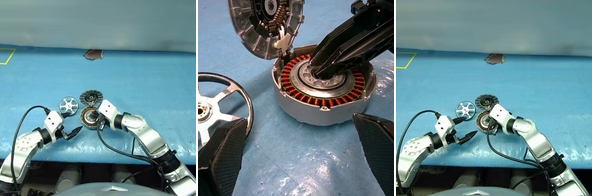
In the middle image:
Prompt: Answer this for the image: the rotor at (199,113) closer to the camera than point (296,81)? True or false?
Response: true

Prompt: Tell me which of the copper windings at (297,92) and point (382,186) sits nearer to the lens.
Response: point (382,186)

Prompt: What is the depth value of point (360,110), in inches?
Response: 5.5 inches

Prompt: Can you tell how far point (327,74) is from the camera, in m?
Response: 0.147 metres

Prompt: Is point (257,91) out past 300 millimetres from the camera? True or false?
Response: false

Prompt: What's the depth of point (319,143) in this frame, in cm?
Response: 13.9 centimetres

